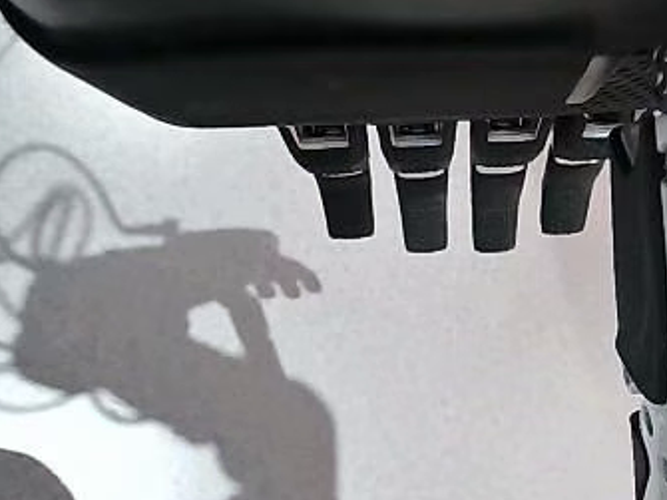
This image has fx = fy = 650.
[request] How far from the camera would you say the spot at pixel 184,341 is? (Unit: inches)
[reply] 24.3 in
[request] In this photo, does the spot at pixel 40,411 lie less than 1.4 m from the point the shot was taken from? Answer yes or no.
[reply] yes
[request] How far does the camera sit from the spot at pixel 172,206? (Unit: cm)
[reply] 64.0 cm
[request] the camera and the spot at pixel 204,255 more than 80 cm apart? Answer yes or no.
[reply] no
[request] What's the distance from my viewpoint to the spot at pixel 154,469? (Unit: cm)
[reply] 58.9 cm
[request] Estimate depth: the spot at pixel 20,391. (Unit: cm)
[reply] 57.6 cm
